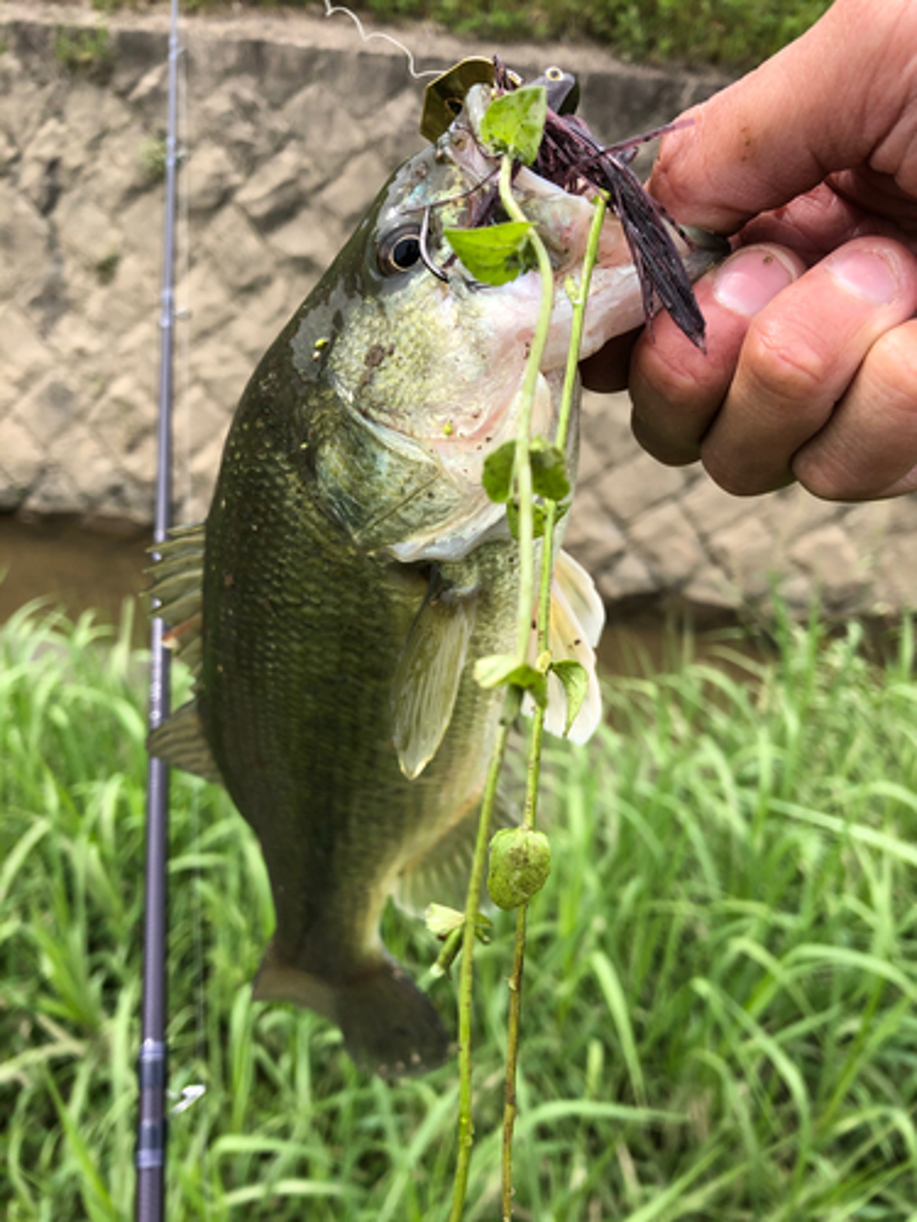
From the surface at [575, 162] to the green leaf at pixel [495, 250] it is 103mm.
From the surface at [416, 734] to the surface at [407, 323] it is 141mm.
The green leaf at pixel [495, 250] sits 329mm from the camera.
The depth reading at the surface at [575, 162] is 415mm.
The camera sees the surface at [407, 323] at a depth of 461mm.
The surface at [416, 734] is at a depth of 478mm.
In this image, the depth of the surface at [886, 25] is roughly 485mm.
